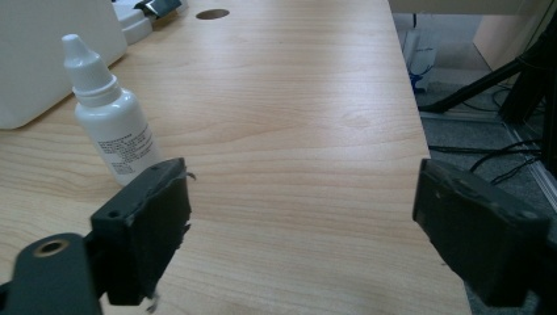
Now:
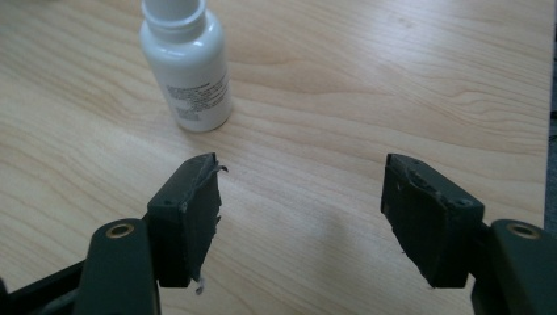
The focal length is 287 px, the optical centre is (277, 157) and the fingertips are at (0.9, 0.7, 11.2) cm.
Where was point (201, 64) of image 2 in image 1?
[120, 118]
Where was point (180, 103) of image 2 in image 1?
[112, 156]
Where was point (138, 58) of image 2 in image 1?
[90, 150]
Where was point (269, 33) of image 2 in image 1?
[194, 113]
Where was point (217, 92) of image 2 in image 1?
[142, 143]
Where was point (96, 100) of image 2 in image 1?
[51, 185]
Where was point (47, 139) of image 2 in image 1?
[3, 222]
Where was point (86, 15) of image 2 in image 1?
[49, 134]
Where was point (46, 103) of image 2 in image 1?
[7, 197]
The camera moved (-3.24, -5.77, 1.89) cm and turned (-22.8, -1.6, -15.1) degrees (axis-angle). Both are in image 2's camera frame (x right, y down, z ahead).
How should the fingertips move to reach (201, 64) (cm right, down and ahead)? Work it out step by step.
Same point in image 1: (120, 118)
Lens distortion: small
Corrected for the turn = (120, 118) rotated by (22.8, 1.6, 15.1) degrees = (137, -58)
Disparity in y = -58 - 64 = -122 px
Pixels from centre = -58 - 157 = -215 px
Depth = (focal length * move down - pixels from centre * move ahead) / disparity = (287 * (-5.77) - (-215) * 1.89) / (-122) = (-1655.99 - (-406.35)) / (-122) = -1249.64 / (-122) = 10.2 cm
Right of the camera = (x - centre x) * depth / focal length = (201 - 277) * 10.2 / 287 = -2.7 cm
Down from the camera = (y - centre y) * depth / focal length = (64 - 157) * 10.2 / 287 = -3.3 cm
From the fingertips = (right, down, depth) - fingertips = (-2.7, -3.3, 10.2) - (0.9, 0.7, 11.2) = (-3.6, -4.0, -1.0) cm
Between the fingers? no
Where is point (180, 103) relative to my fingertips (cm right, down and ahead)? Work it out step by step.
Same point in image 1: (112, 156)
Lens distortion: small
Corrected for the turn = (112, 156) rotated by (22.8, 1.6, 15.1) degrees = (126, -11)
Disparity in y = -11 - 103 = -114 px
Pixels from centre = -11 - 157 = -168 px
Depth = (focal length * move down - pixels from centre * move ahead) / disparity = (287 * (-5.77) - (-168) * 1.89) / (-114) = (-1655.99 - (-317.52)) / (-114) = -1338.47 / (-114) = 11.7 cm
Right of the camera = (x - centre x) * depth / focal length = (180 - 277) * 11.7 / 287 = -4.0 cm
Down from the camera = (y - centre y) * depth / focal length = (103 - 157) * 11.7 / 287 = -2.2 cm
From the fingertips = (right, down, depth) - fingertips = (-4.0, -2.2, 11.7) - (0.9, 0.7, 11.2) = (-4.9, -2.9, 0.5) cm
Between the fingers? no
